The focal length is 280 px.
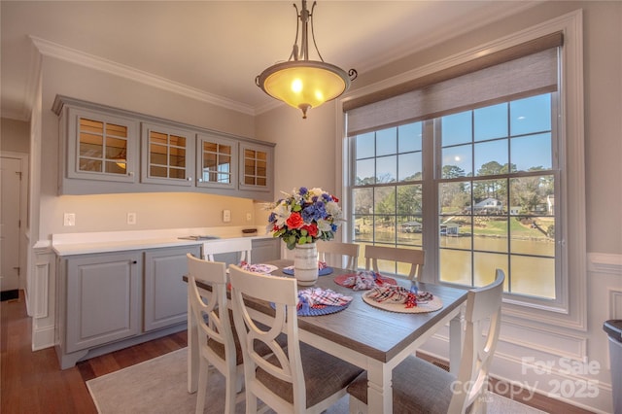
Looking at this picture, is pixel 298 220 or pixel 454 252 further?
pixel 454 252

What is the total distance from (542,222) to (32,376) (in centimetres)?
380

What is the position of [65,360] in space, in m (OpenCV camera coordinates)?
(-1.87, 1.16, 2.16)

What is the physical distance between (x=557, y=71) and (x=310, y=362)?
236 centimetres

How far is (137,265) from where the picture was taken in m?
2.48

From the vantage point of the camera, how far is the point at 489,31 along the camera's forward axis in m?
2.16

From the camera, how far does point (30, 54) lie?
260 cm

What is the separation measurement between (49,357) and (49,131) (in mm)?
1931

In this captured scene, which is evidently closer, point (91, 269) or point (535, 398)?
point (535, 398)

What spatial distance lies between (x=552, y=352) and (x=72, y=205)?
4.00 meters

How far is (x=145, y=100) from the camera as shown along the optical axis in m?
3.09

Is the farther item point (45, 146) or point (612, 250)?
point (45, 146)

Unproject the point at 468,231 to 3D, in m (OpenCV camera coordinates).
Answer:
(1.28, 0.20, 2.30)

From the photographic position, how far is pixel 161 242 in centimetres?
279

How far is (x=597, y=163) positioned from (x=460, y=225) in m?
0.90

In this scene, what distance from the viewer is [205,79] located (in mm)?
3176

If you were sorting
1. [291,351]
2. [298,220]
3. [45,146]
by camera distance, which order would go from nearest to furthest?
[291,351], [298,220], [45,146]

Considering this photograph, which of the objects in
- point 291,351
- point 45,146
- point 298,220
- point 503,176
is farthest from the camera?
point 45,146

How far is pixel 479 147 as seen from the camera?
226 centimetres

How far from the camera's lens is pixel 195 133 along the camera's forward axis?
3.08 m

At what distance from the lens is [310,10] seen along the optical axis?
6.81ft

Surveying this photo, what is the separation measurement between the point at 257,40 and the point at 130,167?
1623mm

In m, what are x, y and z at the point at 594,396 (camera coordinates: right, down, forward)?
(1.74, 1.17, 1.75)
